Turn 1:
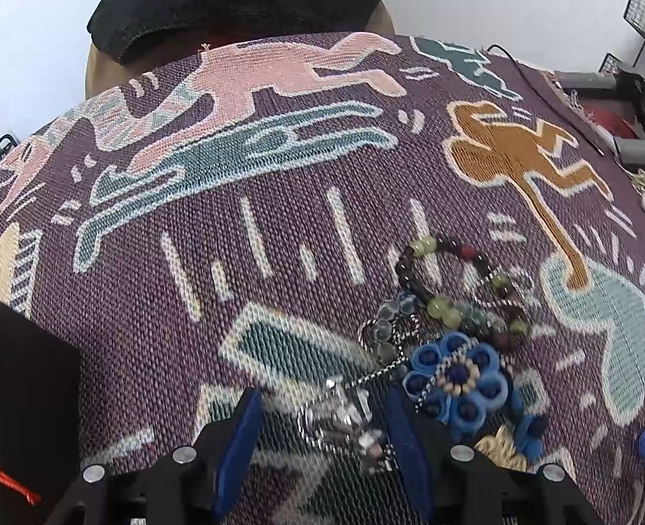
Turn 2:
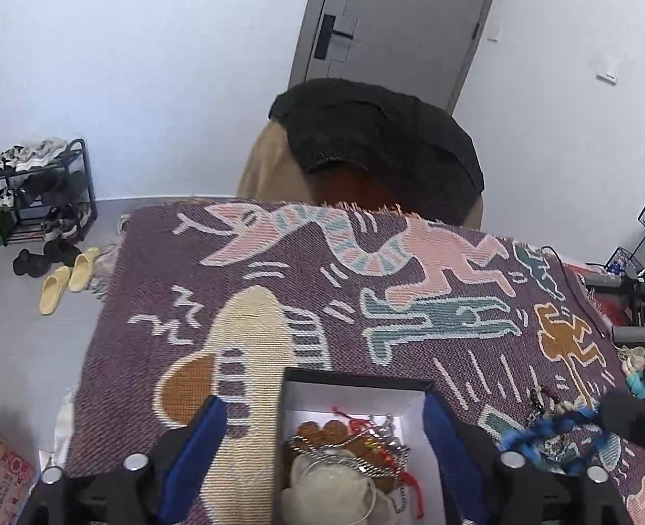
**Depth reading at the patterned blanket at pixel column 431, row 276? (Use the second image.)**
40.1 cm.

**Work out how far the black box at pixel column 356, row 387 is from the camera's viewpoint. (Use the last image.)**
20.1 cm, roughly.

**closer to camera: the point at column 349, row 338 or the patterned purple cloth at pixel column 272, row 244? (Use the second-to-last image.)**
The closer one is the point at column 349, row 338.

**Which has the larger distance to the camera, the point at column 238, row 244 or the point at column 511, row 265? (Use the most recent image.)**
That would be the point at column 511, row 265.

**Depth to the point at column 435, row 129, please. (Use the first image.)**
Roughly 22.0 cm.

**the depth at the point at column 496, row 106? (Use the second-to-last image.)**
It's about 25.3 cm away.

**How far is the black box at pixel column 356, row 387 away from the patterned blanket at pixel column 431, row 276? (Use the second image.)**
That's roughly 24.1 cm.

